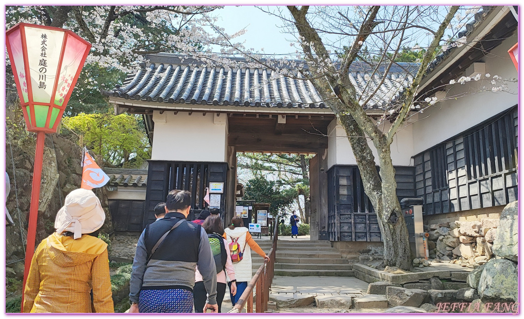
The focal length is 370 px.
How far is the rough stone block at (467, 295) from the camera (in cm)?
581.1
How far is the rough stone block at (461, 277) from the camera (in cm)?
709.4
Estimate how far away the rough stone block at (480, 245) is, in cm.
806.2
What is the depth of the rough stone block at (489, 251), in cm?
771.1
